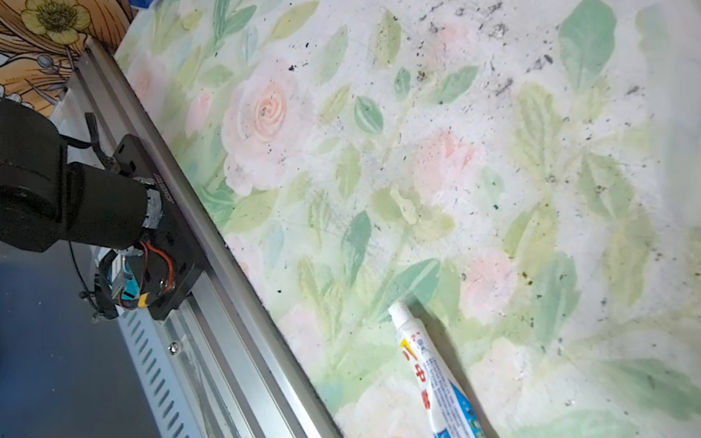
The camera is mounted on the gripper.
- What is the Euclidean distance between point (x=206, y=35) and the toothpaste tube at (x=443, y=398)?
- The real-world distance between point (x=206, y=35) and the toothpaste tube at (x=443, y=398) is approximately 40.1 cm.
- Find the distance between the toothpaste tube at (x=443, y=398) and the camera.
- Looking through the camera, the toothpaste tube at (x=443, y=398) is about 20.5 cm away.
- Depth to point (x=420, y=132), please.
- The scene depth at point (x=420, y=132) is 26.7 cm.
